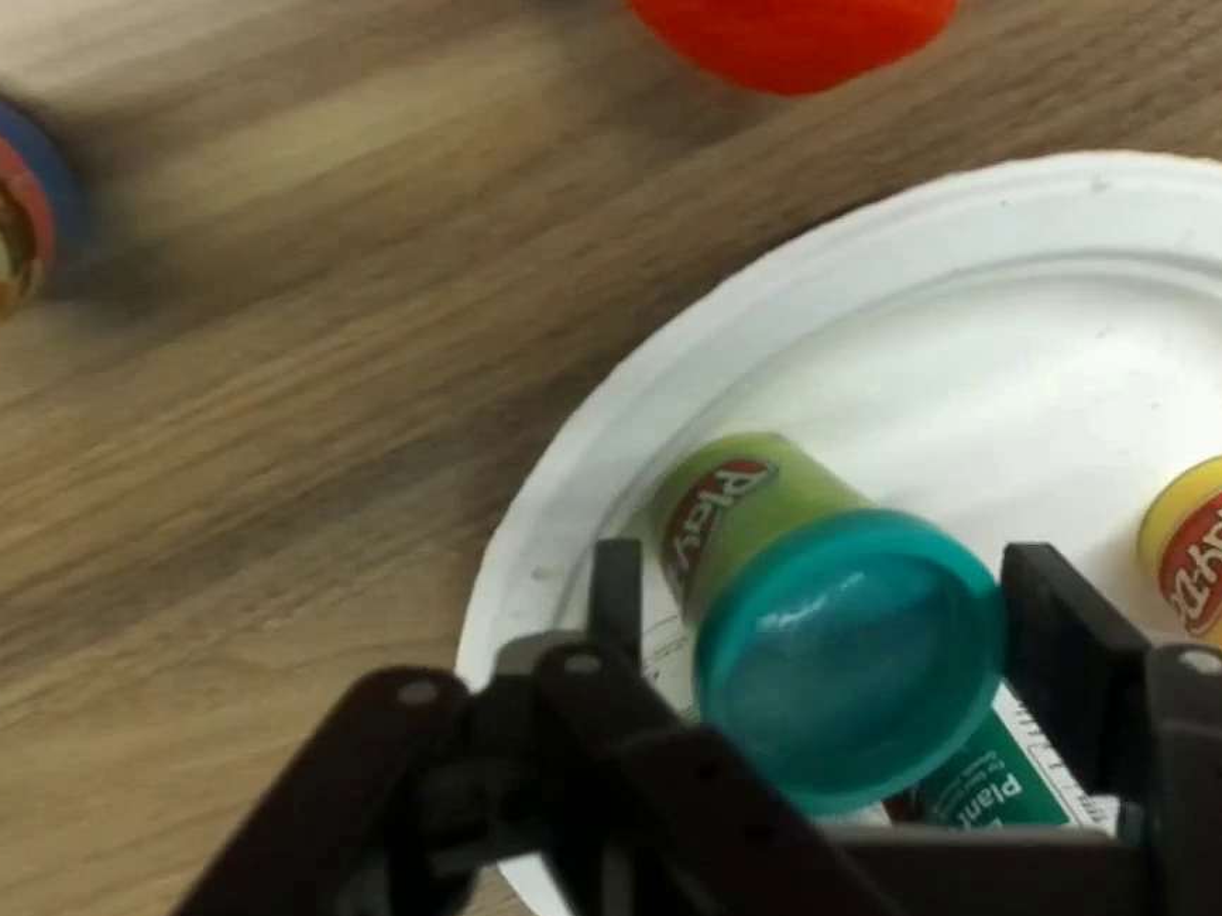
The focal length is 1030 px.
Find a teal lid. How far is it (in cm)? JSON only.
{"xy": [848, 651], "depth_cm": 15.8}
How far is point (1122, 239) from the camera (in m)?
0.171
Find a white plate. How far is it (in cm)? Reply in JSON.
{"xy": [1087, 319], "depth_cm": 19.6}
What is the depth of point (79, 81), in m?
0.155
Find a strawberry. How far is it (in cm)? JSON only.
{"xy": [785, 16], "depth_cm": 12.9}
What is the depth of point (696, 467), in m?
0.190
